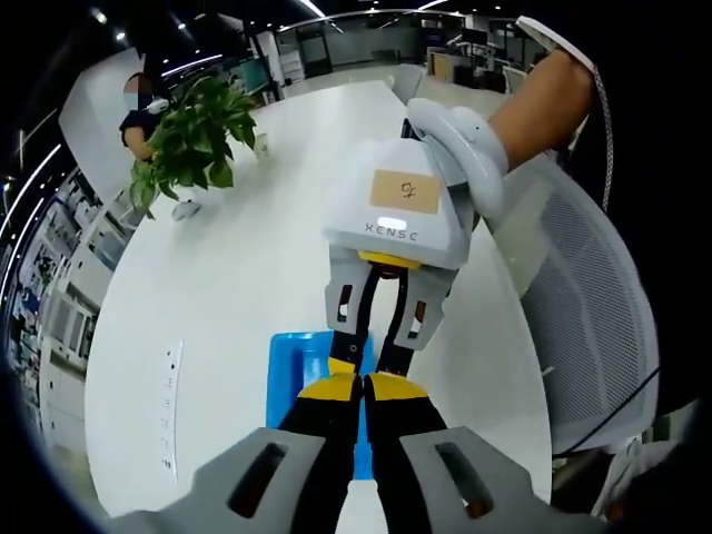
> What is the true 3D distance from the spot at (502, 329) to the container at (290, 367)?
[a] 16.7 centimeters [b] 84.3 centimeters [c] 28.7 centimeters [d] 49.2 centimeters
c
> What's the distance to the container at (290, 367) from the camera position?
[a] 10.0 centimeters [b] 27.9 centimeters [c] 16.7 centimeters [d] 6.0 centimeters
b
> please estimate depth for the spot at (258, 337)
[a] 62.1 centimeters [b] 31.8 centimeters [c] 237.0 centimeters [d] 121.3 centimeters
b
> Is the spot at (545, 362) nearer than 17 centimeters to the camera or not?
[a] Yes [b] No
b
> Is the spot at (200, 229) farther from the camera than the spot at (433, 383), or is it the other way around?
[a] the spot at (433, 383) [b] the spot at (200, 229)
b
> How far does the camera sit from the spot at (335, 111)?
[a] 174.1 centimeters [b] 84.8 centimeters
b
